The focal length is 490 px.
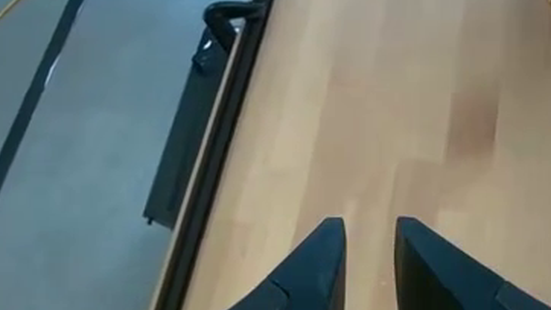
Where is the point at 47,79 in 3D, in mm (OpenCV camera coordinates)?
(-863, -288, 1958)

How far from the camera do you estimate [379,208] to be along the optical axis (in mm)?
501

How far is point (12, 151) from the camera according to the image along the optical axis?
186.8cm

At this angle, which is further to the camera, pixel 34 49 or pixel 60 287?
pixel 34 49

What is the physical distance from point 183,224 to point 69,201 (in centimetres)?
129.8

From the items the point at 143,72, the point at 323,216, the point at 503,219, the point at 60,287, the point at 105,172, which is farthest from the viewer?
the point at 143,72

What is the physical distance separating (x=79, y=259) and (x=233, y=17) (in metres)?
1.221

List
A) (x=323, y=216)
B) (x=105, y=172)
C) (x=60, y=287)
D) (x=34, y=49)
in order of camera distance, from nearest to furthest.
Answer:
(x=323, y=216) < (x=60, y=287) < (x=105, y=172) < (x=34, y=49)

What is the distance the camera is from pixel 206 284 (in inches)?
20.64

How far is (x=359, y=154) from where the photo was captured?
1.742ft

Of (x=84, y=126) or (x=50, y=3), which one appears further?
(x=50, y=3)

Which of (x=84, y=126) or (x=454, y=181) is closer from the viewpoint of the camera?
(x=454, y=181)

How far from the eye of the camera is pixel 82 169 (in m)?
1.737

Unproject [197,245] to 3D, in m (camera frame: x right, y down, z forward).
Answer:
(-0.083, 0.097, 0.538)

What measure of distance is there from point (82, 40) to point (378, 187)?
1.783 metres

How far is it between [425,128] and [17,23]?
2.103 metres

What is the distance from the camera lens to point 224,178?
0.567 metres

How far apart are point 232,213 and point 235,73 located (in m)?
0.173

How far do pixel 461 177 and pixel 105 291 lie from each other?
1307 millimetres

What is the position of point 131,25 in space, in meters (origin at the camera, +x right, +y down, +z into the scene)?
(-0.551, -0.503, 1.956)

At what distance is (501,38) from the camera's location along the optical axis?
0.534 metres

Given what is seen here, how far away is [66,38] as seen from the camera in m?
2.024

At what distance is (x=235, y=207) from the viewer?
1.803 ft
